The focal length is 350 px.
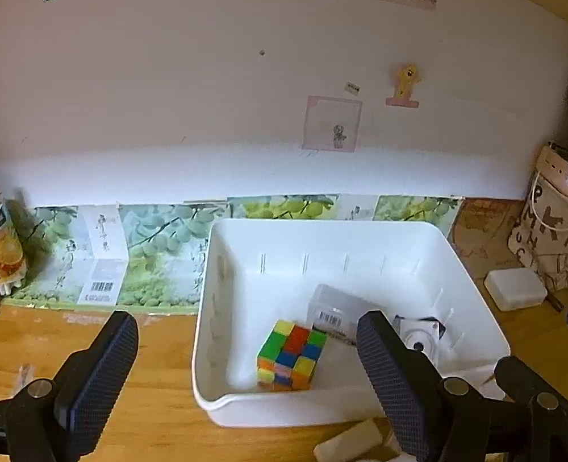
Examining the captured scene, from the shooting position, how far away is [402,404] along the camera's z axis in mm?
79

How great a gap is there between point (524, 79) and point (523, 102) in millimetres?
38

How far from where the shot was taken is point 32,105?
0.332m

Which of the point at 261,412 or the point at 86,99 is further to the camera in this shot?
the point at 86,99

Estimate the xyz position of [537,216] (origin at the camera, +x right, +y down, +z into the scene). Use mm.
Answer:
(437, -22, 483)

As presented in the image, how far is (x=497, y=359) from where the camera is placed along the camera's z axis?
0.984 ft

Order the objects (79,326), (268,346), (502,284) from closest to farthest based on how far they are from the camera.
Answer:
(268,346), (79,326), (502,284)

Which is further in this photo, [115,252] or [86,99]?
[115,252]

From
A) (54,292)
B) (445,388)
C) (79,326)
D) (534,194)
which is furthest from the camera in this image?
(534,194)

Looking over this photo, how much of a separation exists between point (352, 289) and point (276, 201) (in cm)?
15.8

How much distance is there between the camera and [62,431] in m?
0.058

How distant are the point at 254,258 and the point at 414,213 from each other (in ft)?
0.827

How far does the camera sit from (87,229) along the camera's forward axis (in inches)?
17.51

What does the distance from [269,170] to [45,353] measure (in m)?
0.365

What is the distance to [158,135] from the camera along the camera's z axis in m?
0.390

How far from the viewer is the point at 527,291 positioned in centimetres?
44.4

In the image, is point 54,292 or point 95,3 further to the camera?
point 54,292

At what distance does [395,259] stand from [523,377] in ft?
1.223

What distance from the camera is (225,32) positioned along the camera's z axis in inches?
13.18

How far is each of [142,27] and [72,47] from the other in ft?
0.291

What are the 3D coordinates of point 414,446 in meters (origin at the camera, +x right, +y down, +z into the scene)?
(0.033, 0.051, 0.068)

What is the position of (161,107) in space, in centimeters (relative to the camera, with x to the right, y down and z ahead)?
(-14.1, -14.5, 37.2)

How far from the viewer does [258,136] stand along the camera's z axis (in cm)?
41.2
